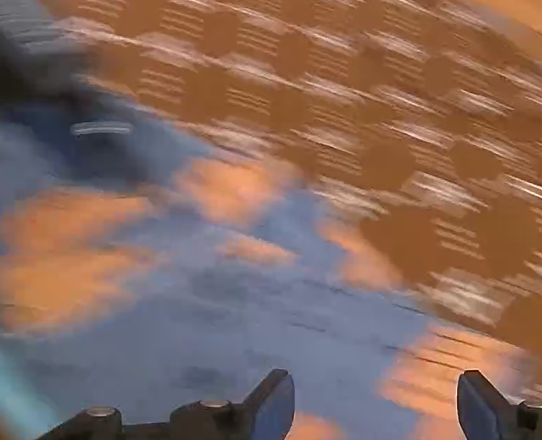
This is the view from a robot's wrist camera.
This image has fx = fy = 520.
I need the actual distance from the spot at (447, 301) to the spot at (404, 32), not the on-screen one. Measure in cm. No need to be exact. roughly 31 centimeters
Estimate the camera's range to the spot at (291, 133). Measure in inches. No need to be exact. roughly 15 inches
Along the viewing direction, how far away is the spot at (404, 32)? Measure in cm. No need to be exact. roughly 49 centimeters
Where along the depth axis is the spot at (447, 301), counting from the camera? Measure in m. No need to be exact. roughly 0.28 meters
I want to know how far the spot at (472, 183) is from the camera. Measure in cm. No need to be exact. roughly 34 centimeters
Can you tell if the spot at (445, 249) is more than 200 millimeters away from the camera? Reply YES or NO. YES
